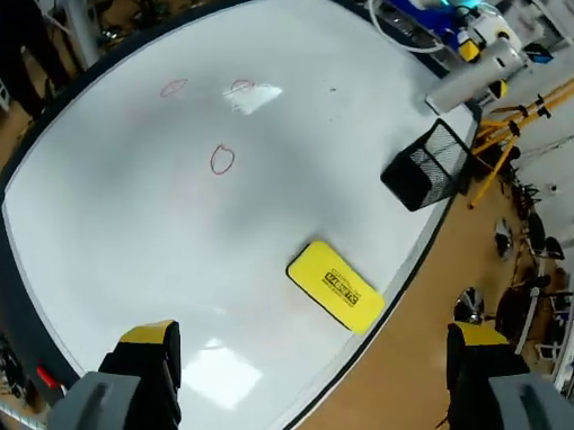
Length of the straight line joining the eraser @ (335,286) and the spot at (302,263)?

1.6 in

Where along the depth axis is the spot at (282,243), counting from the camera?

10.2 in

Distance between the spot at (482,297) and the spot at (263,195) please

67.9 in

